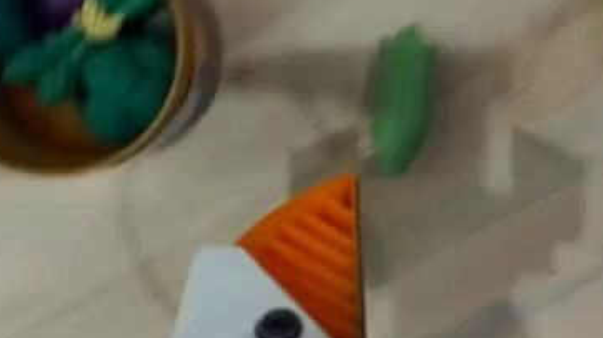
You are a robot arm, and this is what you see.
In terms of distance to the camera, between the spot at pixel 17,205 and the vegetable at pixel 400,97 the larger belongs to the spot at pixel 17,205.
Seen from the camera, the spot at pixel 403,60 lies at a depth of 37 cm.
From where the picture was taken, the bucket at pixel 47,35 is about 38 cm away.
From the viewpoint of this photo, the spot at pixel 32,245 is 42 cm away.
